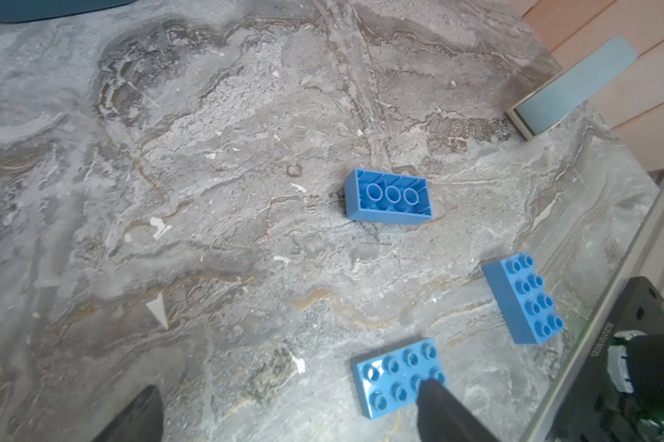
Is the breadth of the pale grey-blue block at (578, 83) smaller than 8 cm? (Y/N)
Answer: Y
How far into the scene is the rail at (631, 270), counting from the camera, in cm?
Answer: Roughly 32.6 cm
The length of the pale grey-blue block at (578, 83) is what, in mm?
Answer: Roughly 146 mm
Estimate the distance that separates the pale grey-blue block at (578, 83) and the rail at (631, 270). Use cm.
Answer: Roughly 19.1 cm
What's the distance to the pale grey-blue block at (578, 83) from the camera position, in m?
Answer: Roughly 0.304 m
